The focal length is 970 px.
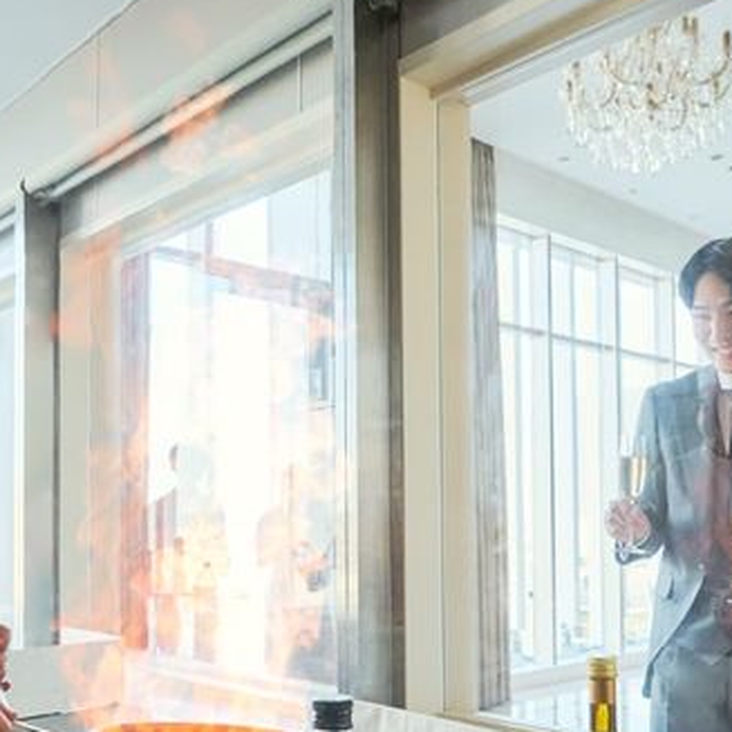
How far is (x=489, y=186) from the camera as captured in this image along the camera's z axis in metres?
1.75

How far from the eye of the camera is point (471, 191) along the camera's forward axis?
1769mm

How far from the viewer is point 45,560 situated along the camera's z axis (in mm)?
2573

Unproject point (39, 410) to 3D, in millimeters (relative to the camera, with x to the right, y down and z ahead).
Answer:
(-894, 130, 2657)

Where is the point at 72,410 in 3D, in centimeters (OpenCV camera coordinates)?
(-81, 13, 268)

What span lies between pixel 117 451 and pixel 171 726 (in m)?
1.47

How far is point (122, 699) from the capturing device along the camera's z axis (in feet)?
6.90

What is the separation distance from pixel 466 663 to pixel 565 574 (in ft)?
0.83

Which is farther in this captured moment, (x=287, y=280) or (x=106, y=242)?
(x=106, y=242)

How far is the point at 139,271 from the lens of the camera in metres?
2.65

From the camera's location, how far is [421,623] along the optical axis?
1587 millimetres

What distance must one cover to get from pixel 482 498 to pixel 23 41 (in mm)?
1649

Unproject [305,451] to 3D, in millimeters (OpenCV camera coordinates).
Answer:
(-119, 172, 1899)

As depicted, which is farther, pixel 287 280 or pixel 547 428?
pixel 287 280

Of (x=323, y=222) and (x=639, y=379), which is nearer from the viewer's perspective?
(x=639, y=379)

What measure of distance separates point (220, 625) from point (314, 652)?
1.44 feet

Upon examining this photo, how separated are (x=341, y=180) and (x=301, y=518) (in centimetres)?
64

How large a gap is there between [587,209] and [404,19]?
0.47 metres

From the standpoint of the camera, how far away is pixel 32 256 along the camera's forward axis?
2690 mm

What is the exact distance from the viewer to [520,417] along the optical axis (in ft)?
5.40

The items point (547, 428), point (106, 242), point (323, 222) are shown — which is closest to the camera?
point (547, 428)

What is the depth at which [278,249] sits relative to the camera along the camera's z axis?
2163mm

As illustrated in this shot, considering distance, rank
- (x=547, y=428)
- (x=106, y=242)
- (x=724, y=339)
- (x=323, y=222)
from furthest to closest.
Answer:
1. (x=106, y=242)
2. (x=323, y=222)
3. (x=547, y=428)
4. (x=724, y=339)
